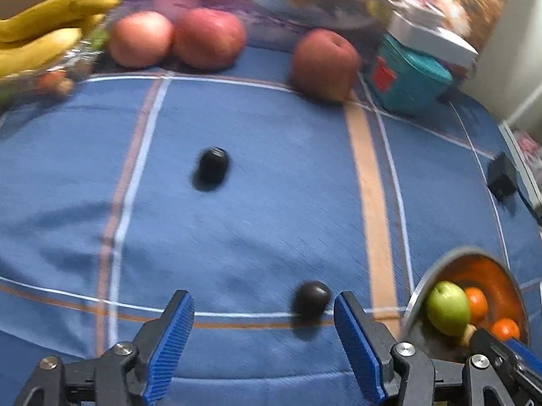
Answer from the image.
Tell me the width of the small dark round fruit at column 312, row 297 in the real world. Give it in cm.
2.3 cm

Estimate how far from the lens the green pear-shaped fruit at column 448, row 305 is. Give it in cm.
17.2 cm

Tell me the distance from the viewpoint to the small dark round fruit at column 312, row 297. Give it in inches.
6.6 in

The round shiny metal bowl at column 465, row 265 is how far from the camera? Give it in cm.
20.3 cm

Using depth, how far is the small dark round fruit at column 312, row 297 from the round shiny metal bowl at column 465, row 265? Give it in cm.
16.5 cm

